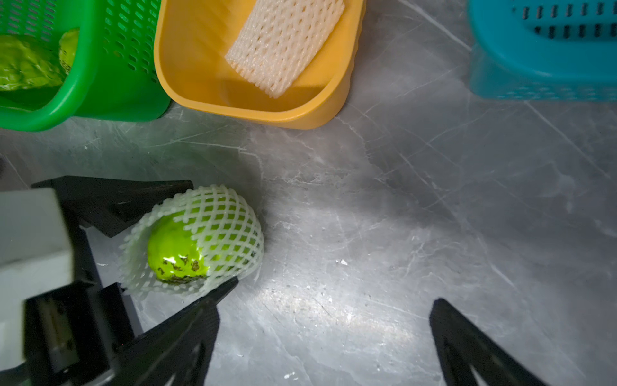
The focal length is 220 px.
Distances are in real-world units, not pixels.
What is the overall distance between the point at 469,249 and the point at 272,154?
0.623 ft

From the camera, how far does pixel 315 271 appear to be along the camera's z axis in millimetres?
203

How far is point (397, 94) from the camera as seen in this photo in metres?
0.191

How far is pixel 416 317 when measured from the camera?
180 mm

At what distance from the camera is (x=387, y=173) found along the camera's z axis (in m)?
0.190

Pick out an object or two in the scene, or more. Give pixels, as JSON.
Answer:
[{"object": "foam net", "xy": [226, 226]}]

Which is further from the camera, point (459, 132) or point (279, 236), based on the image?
point (279, 236)

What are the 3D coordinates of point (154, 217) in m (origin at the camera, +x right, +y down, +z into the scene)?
(-0.121, 0.020, 0.159)

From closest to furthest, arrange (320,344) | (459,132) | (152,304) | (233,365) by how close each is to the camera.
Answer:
(459,132) < (320,344) < (233,365) < (152,304)

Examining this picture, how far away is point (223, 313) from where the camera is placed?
0.225 metres

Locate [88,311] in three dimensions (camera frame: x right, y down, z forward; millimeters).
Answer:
(-140, 70, 131)

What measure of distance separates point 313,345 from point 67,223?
20.6 centimetres

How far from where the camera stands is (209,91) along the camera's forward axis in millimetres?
209

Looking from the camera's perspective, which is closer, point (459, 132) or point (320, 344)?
point (459, 132)

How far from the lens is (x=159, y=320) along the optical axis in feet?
0.802

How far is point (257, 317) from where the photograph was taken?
215mm

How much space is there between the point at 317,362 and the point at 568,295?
0.662ft

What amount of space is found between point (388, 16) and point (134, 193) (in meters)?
0.257
